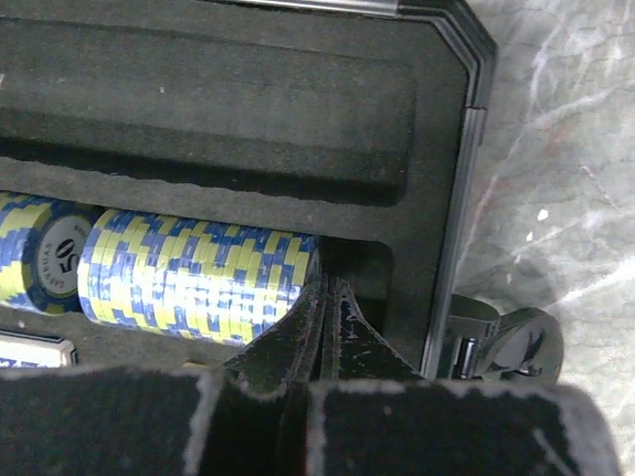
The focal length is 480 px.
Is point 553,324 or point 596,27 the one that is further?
point 553,324

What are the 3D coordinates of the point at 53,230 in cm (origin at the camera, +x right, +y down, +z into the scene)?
(-8.3, -0.3, 15.5)

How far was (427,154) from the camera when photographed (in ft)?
0.427

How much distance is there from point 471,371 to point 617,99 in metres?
0.110

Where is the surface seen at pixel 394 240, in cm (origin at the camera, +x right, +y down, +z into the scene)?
(2.3, 0.1, 14.0)

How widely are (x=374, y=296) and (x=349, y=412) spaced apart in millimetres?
135

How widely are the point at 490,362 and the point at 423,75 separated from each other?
0.325 ft

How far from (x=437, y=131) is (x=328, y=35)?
0.128ft

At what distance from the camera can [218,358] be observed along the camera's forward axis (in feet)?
0.541

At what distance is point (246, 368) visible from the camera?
8.0cm

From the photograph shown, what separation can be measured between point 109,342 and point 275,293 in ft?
0.233

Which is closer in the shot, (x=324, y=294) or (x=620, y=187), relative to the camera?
(x=324, y=294)

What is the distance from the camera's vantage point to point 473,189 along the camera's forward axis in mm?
182

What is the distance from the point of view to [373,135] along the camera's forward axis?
15.3 centimetres

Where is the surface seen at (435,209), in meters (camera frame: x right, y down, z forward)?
(0.034, -0.008, 0.135)

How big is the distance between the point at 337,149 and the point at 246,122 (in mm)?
31

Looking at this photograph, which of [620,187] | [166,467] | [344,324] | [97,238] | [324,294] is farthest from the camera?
[620,187]

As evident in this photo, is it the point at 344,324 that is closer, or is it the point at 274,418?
the point at 274,418

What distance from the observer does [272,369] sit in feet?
0.258

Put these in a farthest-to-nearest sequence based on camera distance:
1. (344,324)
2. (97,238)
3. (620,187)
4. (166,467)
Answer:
1. (620,187)
2. (97,238)
3. (344,324)
4. (166,467)

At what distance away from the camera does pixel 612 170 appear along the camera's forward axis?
170mm

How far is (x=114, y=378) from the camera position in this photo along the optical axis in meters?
0.035

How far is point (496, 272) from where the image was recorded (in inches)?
7.54
